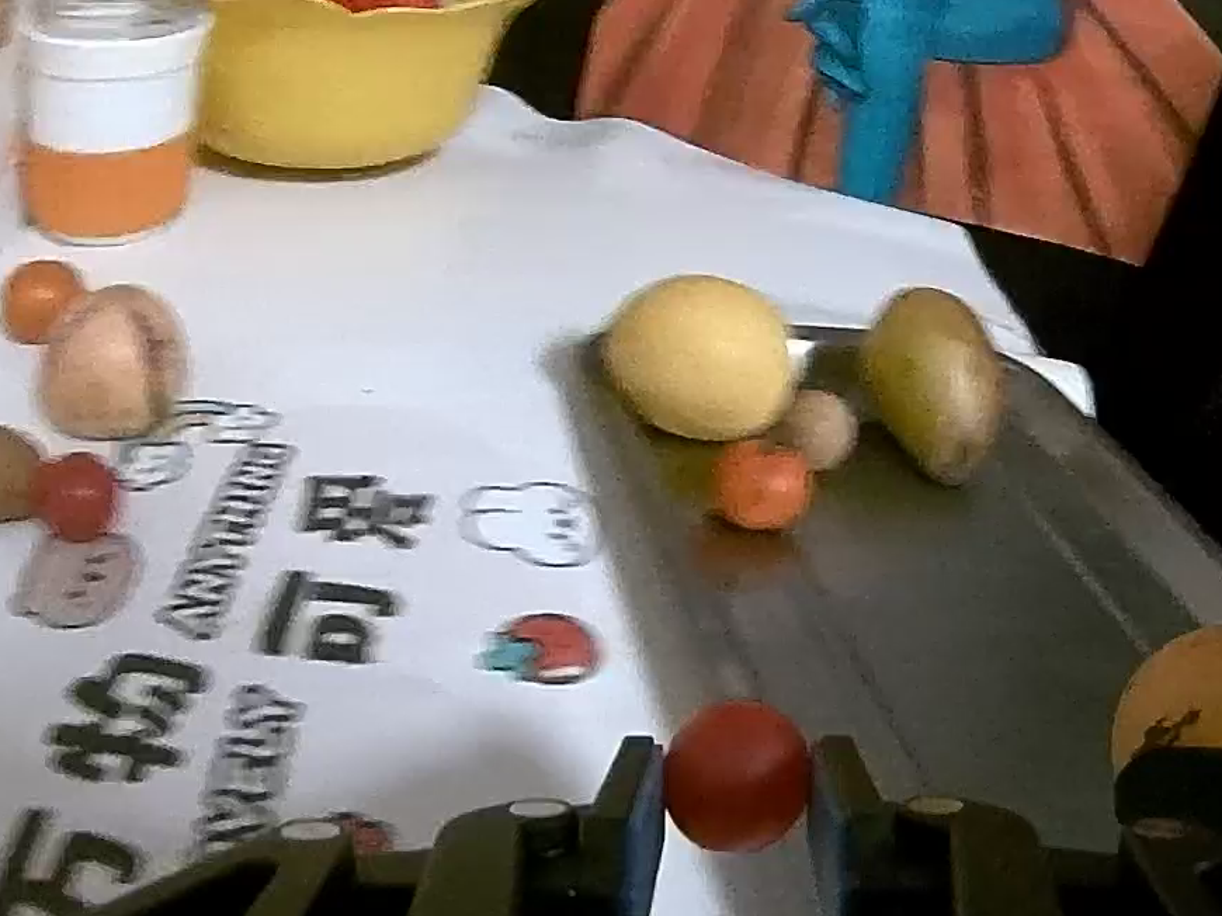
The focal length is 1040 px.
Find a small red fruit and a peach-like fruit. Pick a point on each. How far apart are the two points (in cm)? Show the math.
Small red fruit: at (736, 774), depth: about 14.7 cm
Peach-like fruit: at (111, 377), depth: about 26.1 cm
Offset across the image: about 19.6 cm
Depth offset = 26.1 - 14.7 = 11.4 cm
Total distance = sqrt(offset across the image^2 + depth offset^2) = sqrt(19.6^2 + 11.4^2) = 22.7 cm
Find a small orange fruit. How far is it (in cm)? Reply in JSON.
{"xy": [41, 299], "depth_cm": 30.0}
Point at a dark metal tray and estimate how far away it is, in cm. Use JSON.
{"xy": [979, 606], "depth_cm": 31.4}
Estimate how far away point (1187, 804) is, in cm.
15.3
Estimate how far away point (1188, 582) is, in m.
0.34
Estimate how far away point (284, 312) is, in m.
0.36
